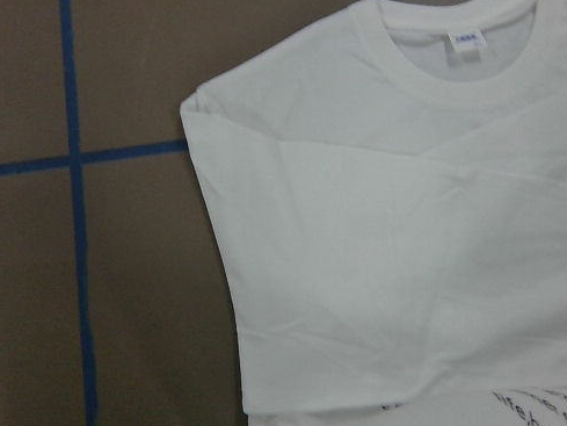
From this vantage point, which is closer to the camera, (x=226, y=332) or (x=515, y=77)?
(x=226, y=332)

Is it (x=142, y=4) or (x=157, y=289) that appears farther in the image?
(x=142, y=4)

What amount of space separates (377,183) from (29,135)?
0.988 feet

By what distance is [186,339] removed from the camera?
430 millimetres

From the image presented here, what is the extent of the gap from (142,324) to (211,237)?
8.8cm

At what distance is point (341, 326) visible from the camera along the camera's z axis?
427 mm

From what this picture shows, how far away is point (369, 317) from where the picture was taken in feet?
1.406

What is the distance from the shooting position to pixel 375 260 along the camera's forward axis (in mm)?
439

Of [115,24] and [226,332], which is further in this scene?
[115,24]

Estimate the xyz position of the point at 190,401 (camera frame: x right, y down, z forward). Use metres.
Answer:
(-0.071, 0.145, 0.419)

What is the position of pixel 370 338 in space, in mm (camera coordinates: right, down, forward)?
(68, 99, 425)

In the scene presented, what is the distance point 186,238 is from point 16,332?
0.150m

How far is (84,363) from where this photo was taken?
425mm

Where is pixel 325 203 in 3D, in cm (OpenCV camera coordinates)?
(3.5, -0.8, 45.0)

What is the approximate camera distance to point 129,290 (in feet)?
1.437

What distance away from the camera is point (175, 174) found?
0.460 meters

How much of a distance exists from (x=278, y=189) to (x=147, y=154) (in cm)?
11.7

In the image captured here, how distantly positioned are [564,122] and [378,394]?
0.921 ft

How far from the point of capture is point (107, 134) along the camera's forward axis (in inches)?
18.39

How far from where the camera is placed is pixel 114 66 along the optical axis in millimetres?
481

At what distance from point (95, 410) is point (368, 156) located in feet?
0.973
